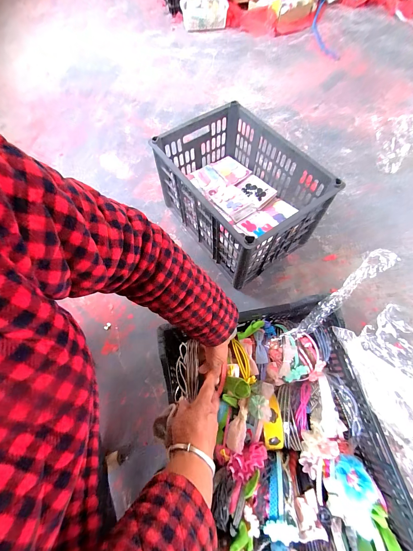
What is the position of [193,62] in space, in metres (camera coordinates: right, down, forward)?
(-0.076, -1.196, 1.329)

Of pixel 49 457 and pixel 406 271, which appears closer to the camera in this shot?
pixel 49 457

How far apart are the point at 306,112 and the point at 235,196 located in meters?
0.725

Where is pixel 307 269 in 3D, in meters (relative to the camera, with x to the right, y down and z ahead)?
(0.349, -0.019, 0.814)

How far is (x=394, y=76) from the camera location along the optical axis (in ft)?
4.134

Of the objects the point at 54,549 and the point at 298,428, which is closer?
the point at 54,549

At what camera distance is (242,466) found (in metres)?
0.462

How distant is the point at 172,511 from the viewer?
222mm

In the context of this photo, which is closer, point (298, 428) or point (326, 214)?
point (298, 428)

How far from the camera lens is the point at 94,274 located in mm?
225

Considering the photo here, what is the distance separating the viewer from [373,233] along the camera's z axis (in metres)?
0.861

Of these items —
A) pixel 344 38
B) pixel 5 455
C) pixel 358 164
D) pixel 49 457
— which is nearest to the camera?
pixel 5 455

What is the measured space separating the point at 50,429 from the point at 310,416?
0.514m

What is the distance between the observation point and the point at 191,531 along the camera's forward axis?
21.8 centimetres

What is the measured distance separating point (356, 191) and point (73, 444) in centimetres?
116.8

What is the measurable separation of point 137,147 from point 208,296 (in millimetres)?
1058

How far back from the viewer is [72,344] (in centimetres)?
18.1

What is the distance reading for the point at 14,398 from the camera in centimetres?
14.7

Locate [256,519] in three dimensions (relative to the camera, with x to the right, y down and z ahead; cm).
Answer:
(9.3, 45.7, 44.2)

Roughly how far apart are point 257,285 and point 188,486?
61.1 centimetres

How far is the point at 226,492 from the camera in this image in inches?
17.83

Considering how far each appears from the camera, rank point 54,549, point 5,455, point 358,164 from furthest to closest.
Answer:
point 358,164, point 54,549, point 5,455

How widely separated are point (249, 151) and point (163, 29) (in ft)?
5.152
